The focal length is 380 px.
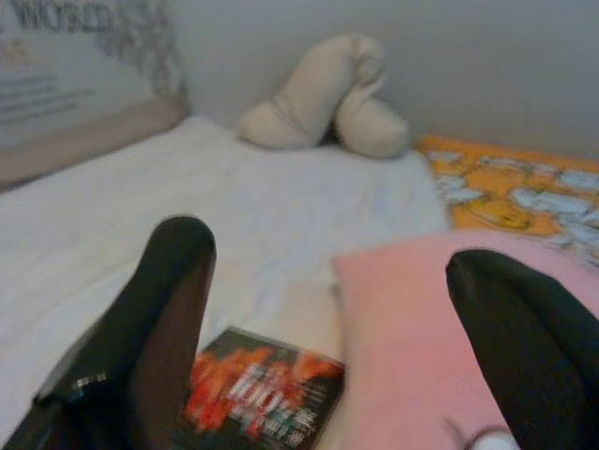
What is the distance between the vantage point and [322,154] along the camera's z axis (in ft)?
3.196

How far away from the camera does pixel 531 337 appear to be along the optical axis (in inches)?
2.81

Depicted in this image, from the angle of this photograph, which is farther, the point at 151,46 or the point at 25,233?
the point at 151,46

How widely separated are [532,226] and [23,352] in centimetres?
74.1

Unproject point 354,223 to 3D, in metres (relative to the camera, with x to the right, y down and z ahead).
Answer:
(0.089, -0.004, 0.650)

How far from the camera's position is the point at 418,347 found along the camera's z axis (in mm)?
228

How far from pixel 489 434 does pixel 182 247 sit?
0.168m

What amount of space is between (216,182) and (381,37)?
2.019 feet

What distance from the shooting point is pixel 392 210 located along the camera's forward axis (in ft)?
2.319

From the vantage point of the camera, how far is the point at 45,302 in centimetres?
41.6

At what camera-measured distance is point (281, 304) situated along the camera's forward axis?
17.45 inches

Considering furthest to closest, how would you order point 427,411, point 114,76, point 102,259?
point 114,76 > point 102,259 > point 427,411

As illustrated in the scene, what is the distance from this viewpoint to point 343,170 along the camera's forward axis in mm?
880

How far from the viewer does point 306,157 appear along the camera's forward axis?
949mm

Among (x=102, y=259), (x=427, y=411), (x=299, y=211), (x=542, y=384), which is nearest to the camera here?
(x=542, y=384)

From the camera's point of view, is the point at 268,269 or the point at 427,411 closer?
the point at 427,411

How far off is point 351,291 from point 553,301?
0.277 meters

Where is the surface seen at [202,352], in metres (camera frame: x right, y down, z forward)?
(-0.094, 0.121, 0.363)

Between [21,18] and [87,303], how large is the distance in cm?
61.0

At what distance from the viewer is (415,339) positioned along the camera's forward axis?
23.5 cm

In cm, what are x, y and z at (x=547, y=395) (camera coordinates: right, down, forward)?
(4.4, 3.0, 6.8)

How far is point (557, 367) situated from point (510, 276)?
0.068 feet

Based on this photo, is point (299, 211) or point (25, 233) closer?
point (25, 233)
